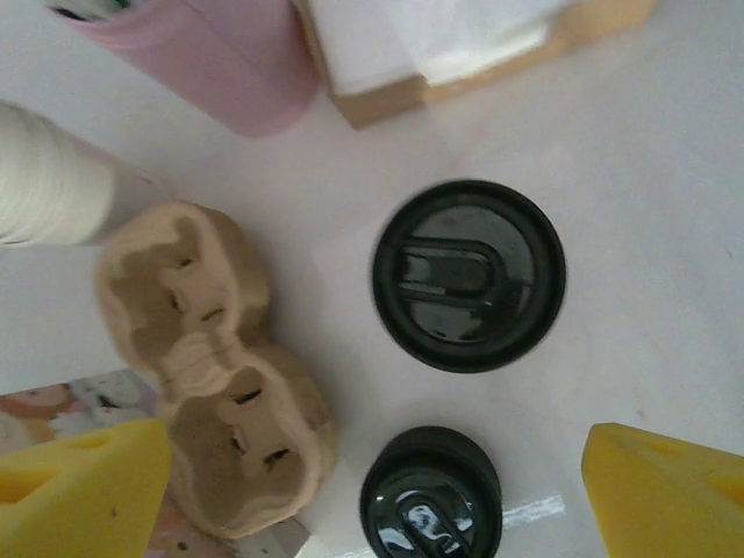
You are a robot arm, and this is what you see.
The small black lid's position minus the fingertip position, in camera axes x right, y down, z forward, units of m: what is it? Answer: (0.035, 0.094, 0.176)
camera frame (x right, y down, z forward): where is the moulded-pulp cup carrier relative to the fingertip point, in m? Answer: (-0.096, 0.017, 0.186)
